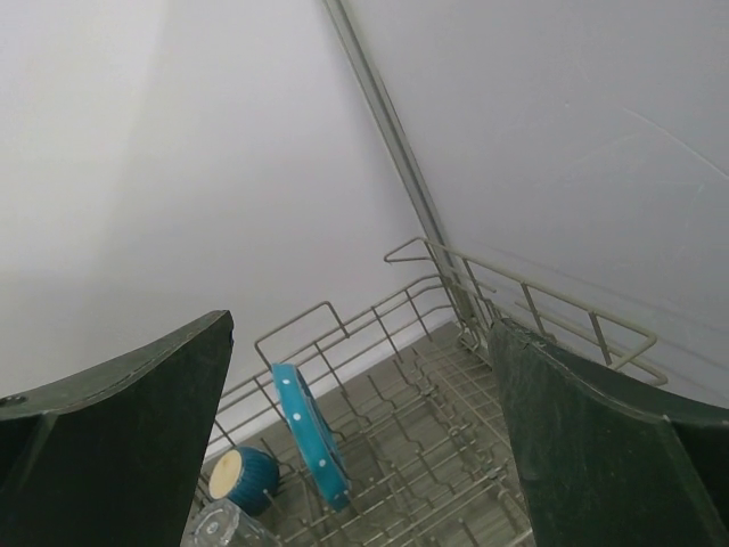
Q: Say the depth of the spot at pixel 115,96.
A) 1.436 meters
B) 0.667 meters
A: B
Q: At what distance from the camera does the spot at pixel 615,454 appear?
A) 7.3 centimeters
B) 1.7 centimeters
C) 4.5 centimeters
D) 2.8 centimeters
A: A
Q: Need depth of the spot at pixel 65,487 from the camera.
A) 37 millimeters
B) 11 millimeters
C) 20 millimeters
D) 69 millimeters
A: D
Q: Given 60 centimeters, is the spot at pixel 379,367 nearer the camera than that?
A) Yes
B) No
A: B
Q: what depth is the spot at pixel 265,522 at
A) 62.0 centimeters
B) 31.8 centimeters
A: A
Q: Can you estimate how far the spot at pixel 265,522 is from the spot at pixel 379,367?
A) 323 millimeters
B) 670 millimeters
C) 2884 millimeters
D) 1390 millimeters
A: A
